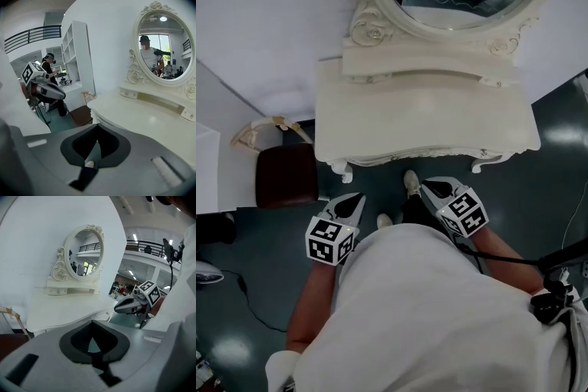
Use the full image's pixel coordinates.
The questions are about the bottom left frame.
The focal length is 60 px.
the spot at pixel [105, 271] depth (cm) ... 99
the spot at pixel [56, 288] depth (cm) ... 42
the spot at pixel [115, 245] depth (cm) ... 85
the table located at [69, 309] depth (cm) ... 37
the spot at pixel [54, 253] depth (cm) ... 38
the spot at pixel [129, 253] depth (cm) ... 263
